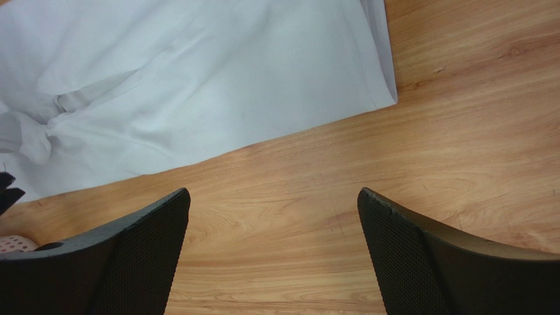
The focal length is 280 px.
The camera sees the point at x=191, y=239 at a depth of 0.338 meters.
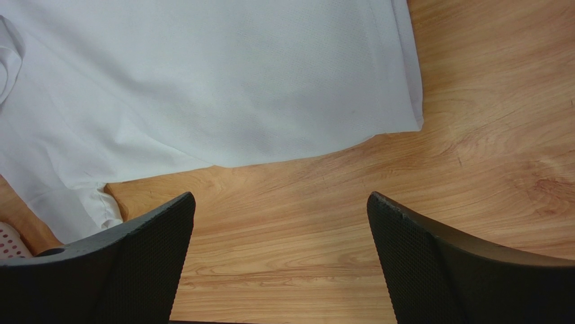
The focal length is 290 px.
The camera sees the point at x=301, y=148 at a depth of 0.223 meters.
